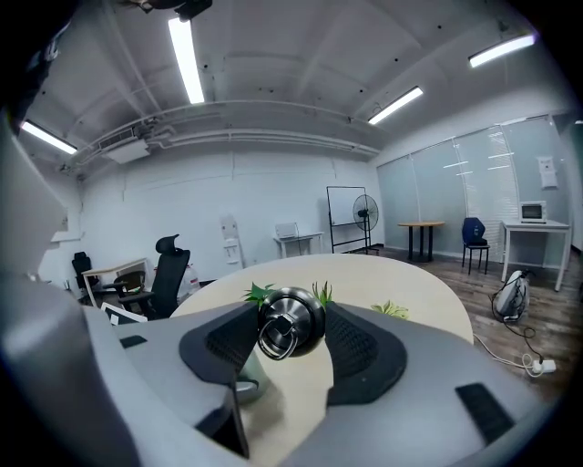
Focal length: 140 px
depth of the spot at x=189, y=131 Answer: approximately 6.3 feet
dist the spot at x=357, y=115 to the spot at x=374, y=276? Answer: approximately 12.5 feet
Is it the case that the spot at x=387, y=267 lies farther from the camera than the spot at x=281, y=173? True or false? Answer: false
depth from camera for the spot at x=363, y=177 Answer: approximately 11.4 feet
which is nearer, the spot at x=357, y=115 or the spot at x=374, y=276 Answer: the spot at x=374, y=276
